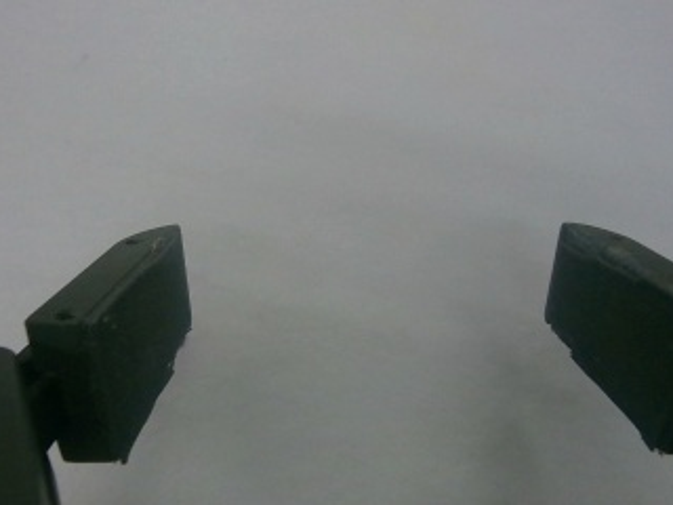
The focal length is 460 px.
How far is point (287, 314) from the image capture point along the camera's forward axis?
121 mm

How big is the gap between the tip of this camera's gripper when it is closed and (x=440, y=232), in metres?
0.032

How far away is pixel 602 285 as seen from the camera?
3.17 inches

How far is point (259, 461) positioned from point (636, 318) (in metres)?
0.082

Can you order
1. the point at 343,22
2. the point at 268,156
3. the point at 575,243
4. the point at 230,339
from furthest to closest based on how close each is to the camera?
the point at 343,22, the point at 268,156, the point at 230,339, the point at 575,243

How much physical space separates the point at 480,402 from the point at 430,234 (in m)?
0.048

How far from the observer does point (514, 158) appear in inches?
5.73

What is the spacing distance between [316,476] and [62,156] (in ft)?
0.396

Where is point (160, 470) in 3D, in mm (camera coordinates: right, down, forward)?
(-40, 49, 103)

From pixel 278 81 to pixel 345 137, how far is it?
0.110ft

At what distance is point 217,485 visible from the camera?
0.102 metres

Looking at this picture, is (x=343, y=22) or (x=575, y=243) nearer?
(x=575, y=243)

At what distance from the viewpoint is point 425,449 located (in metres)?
0.107

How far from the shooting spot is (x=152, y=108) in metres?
0.151

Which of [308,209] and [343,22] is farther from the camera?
[343,22]

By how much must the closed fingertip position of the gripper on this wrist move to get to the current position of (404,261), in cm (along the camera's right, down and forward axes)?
(1.0, -0.4, 1.6)

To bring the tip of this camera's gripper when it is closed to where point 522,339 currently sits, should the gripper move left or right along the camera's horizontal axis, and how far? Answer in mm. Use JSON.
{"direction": "right", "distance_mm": 40}

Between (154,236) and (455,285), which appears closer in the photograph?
(154,236)

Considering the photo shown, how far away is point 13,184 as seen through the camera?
0.137 meters

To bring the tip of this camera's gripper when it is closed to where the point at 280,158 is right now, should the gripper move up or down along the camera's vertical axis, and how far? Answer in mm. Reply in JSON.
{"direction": "up", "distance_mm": 36}

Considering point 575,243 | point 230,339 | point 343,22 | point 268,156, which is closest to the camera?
point 575,243

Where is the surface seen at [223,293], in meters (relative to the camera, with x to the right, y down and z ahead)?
(-0.030, 0.011, 0.123)

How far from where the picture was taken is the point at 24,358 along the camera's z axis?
0.215 feet

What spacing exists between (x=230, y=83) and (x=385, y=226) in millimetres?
75

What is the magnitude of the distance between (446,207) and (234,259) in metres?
0.064

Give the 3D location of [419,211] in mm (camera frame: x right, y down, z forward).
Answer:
(25, -12, 136)

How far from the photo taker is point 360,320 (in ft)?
0.396
